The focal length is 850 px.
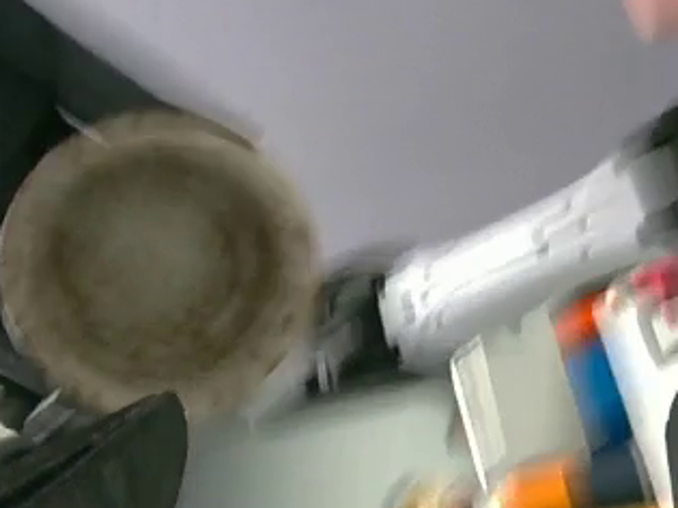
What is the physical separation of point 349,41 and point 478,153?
0.563 feet

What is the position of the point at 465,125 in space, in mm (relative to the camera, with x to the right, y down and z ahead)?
(123, -123, 812)

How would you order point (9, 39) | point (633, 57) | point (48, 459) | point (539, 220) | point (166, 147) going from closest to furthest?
point (48, 459), point (166, 147), point (9, 39), point (539, 220), point (633, 57)

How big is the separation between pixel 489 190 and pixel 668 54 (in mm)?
217

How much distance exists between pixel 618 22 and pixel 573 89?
0.242 feet

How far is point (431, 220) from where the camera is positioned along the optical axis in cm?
88.9

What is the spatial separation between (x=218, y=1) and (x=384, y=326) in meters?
0.333

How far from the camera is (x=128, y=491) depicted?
12.5cm

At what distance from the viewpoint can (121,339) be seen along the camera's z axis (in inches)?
8.78

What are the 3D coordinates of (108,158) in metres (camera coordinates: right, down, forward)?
(-0.056, -0.023, 0.221)

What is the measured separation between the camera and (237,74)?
0.779m

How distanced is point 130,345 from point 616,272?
34.8 cm

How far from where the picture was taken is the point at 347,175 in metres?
0.851

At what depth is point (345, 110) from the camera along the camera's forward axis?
2.635ft

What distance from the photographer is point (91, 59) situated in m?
0.266

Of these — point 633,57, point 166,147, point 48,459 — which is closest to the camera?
point 48,459

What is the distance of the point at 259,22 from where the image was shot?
747mm

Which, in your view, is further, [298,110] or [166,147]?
[298,110]

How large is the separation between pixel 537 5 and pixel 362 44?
0.511ft

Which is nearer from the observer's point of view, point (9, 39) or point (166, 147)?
point (166, 147)

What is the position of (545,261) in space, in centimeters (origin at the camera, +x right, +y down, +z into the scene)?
(12.4, 0.4, 50.0)

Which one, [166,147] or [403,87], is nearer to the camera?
[166,147]

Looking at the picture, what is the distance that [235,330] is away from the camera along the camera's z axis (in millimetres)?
221
